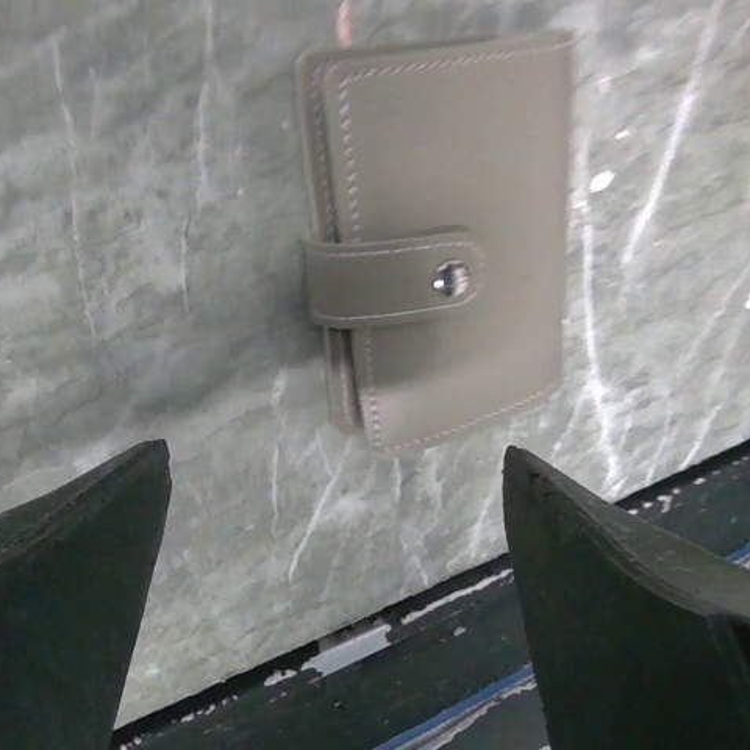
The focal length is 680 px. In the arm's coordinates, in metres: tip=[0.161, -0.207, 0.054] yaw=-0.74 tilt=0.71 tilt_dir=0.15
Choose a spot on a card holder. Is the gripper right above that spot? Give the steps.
Card holder: at (435, 121)
Going straight down, the gripper lands at: (262, 390)
Offset right in the picture: about 0.036 m
Offset up in the picture: about 0.071 m
Picture right, in the arm's axes = (cos(yaw), sin(yaw)) = (cos(-0.74), sin(-0.74)) = (0.738, -0.674)
Picture up, in the arm's axes = (-sin(yaw), cos(yaw)) = (0.674, 0.738)
Move = offset right * picture right + offset up * picture up = 0.036 * (0.738, -0.674) + 0.071 * (0.674, 0.738) = (0.074, 0.028) m
Target = tip + move = (0.161, -0.207) + (0.074, 0.028) = (0.235, -0.179) m
Length of the move = sqrt(0.074^2 + 0.028^2) = 0.079 m
Lined up (within 0.02 m)? 0.079 >= 0.02, so no
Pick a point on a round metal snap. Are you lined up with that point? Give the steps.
Round metal snap: at (453, 272)
Going straight down, the gripper lands at: (262, 390)
Offset right in the picture: about 0.041 m
Offset up in the picture: about 0.035 m
Picture right, in the arm's axes = (cos(yaw), sin(yaw)) = (cos(-0.74), sin(-0.74)) = (0.738, -0.674)
Picture up, in the arm's axes = (-sin(yaw), cos(yaw)) = (0.674, 0.738)
Move = offset right * picture right + offset up * picture up = 0.041 * (0.738, -0.674) + 0.035 * (0.674, 0.738) = (0.054, -0.002) m
Target = tip + move = (0.161, -0.207) + (0.054, -0.002) = (0.215, -0.209) m
Length of the move = sqrt(0.054^2 + (-0.002)^2) = 0.054 m
Lined up (within 0.02 m)? 0.054 >= 0.02, so no
